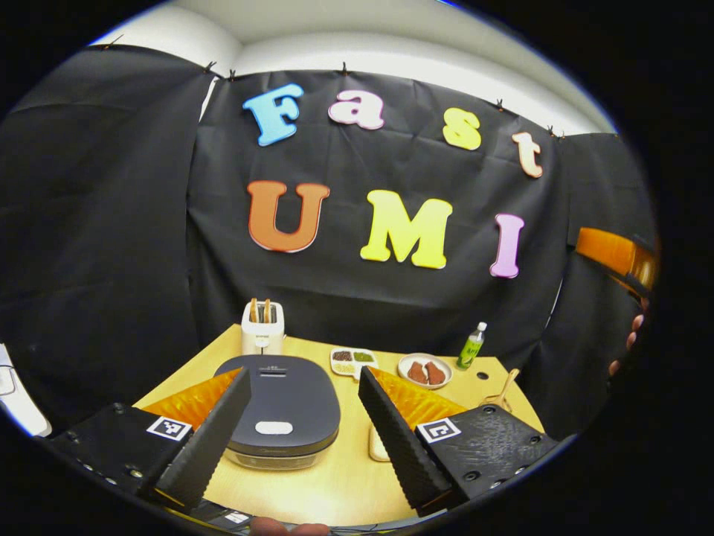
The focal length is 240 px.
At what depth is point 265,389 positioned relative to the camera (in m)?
0.303

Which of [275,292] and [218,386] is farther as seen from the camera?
[275,292]

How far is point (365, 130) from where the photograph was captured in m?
0.783

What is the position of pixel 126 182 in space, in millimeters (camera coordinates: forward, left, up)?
(426, 702, 319)

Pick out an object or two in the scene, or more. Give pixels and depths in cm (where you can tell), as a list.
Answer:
- rice cooker [284, 413]: 25.9 cm
- wooden spoon [501, 396]
- toaster [262, 327]: 54.2 cm
- green bottle [473, 346]: 66.3 cm
- worktop [323, 484]

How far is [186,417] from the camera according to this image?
6.2cm

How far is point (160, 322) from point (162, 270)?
234 millimetres

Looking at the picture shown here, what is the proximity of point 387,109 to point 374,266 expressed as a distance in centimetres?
73.9

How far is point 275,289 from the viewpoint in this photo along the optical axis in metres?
0.841

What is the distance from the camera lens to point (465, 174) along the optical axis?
2.694 feet

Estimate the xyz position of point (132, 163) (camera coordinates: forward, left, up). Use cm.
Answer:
(42.5, 69.1, 39.8)

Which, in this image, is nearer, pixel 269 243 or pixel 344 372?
pixel 344 372

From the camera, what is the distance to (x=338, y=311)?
0.868 m

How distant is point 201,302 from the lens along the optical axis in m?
0.828

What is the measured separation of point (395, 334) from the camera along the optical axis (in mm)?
903

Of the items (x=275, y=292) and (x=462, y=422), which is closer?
(x=462, y=422)

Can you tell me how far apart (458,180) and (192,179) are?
1067mm

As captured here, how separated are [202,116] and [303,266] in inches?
34.99
